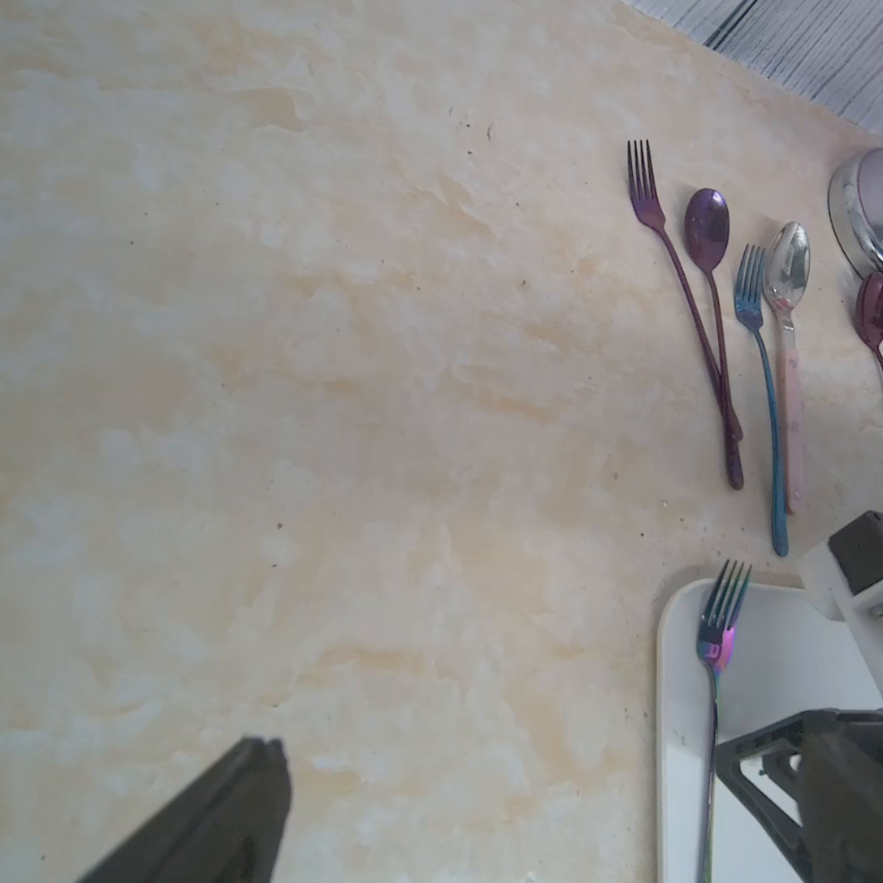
If you want to line up with the silver spoon at x=790, y=253, is it a left or a right move?
It's right for the silver spoon at x=790, y=253.
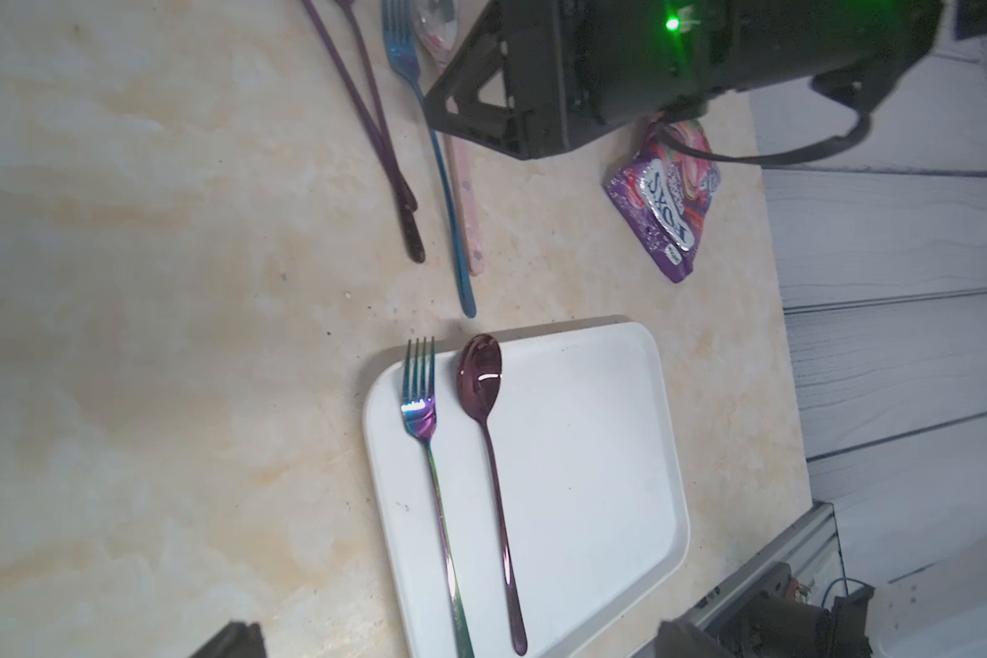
If you want to line up with the purple spoon at x=479, y=375, is it a left or a right move?
It's right for the purple spoon at x=479, y=375.
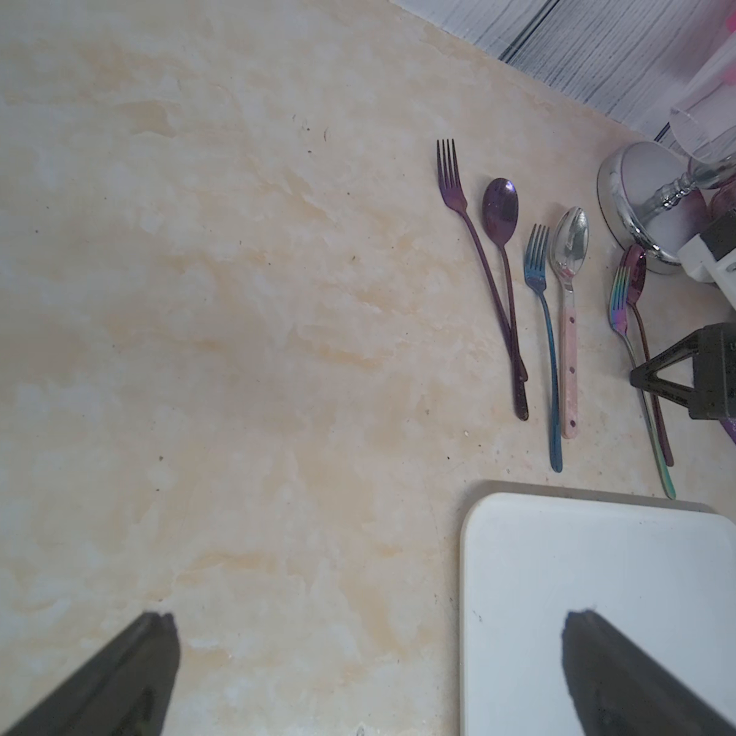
If you want to line up with the purple fork at x=446, y=151, is it a left or a right move?
It's right for the purple fork at x=446, y=151.
